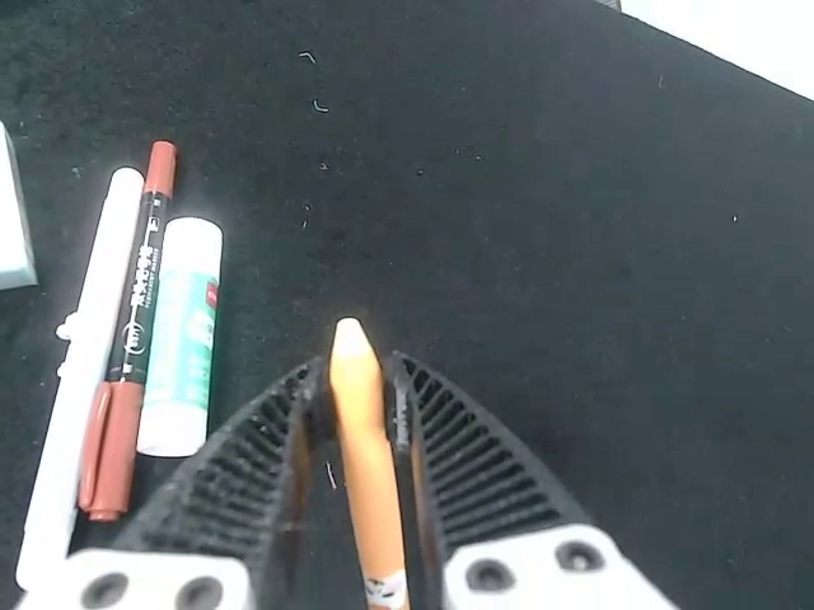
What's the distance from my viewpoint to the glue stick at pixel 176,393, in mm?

Around 177 millimeters.

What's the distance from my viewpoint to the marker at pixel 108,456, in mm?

Around 169 millimeters.

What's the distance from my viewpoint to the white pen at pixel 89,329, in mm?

Around 184 millimeters.

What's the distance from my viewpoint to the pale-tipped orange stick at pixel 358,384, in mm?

Around 131 millimeters.

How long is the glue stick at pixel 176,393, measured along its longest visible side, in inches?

Around 3 inches.

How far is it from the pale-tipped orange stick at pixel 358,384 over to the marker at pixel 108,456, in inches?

Around 3 inches.

